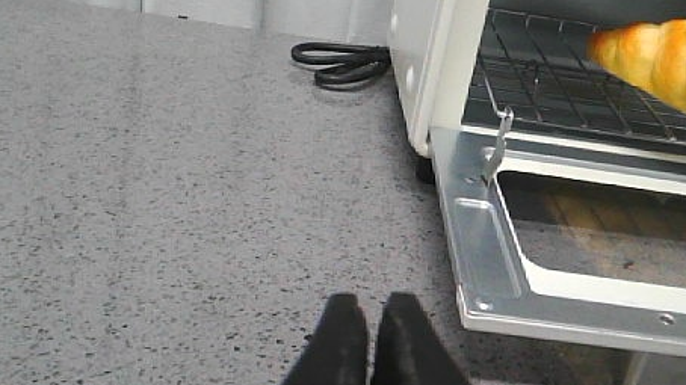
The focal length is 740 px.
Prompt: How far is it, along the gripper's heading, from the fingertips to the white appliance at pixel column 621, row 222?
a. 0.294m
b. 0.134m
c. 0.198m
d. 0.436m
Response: a

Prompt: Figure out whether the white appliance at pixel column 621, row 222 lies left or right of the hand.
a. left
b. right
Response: b

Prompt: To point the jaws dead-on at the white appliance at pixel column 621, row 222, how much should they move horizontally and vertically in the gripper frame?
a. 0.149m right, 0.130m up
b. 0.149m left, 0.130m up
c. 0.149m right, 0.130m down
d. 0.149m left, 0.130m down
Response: c

